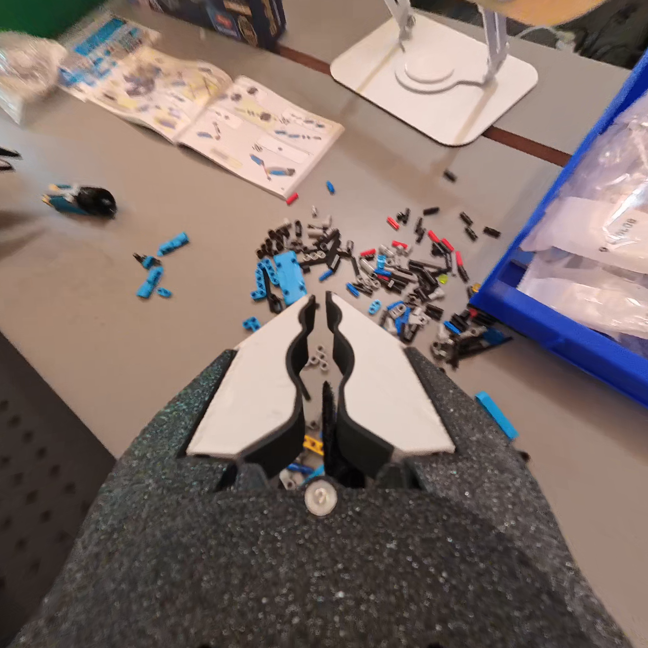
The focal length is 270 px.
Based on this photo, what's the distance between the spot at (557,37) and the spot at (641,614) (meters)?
1.715 m
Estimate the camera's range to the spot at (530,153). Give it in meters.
0.304 m
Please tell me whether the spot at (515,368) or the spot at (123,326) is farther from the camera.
the spot at (123,326)
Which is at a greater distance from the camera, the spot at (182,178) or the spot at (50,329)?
the spot at (182,178)
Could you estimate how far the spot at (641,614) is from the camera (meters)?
0.179 m
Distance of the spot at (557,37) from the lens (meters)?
1.053 m
